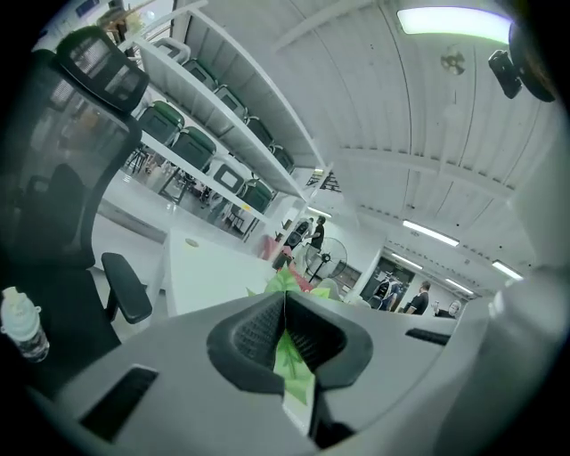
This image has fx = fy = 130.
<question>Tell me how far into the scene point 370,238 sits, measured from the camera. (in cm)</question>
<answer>425.3cm</answer>
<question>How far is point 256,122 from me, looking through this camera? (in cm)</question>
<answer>92.4cm</answer>
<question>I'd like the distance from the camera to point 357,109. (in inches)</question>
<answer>55.0in</answer>
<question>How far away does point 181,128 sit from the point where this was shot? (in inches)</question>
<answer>26.2in</answer>
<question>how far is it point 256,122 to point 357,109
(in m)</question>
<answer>1.543m</answer>
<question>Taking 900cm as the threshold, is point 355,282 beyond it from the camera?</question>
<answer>Nope</answer>
